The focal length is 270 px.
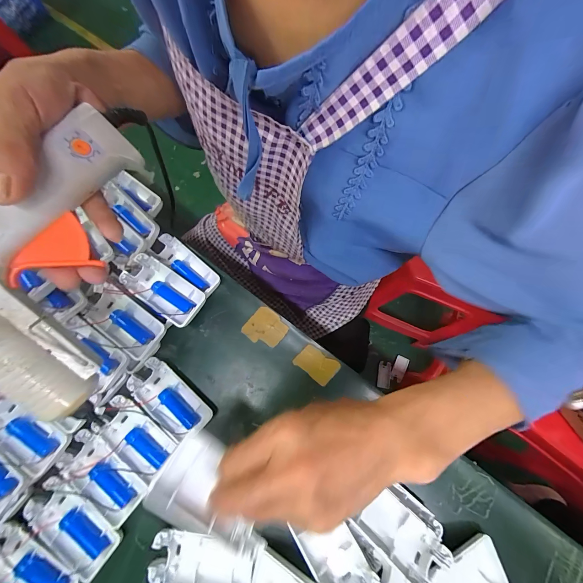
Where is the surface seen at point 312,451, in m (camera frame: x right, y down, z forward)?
(0.012, 0.094, 0.155)

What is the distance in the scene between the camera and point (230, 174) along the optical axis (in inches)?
10.81

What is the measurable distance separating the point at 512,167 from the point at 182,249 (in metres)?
0.322

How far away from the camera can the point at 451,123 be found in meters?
0.148

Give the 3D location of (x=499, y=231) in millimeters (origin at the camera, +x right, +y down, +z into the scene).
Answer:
(140, -40, 179)

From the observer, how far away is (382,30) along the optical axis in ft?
0.424

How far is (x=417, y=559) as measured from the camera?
0.770ft

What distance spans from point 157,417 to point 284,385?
13.8cm

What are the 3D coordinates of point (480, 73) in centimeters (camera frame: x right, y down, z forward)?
(9.0, -10.4, 12.6)

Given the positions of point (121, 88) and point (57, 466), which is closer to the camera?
point (121, 88)

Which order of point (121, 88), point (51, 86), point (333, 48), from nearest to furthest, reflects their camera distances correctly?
point (333, 48), point (51, 86), point (121, 88)

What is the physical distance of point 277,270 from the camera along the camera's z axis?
0.467 metres

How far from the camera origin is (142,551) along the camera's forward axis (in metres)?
0.262

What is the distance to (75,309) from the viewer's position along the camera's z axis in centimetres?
27.8

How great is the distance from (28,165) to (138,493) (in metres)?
0.295

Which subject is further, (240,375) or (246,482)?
(240,375)

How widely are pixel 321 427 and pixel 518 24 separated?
219mm

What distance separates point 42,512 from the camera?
0.855ft

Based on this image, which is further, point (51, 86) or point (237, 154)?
point (237, 154)

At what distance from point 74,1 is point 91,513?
2084 mm

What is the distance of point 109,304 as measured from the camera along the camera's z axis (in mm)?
303

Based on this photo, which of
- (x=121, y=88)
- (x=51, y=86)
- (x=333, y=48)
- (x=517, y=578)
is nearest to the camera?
(x=333, y=48)

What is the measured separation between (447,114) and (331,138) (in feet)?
0.224
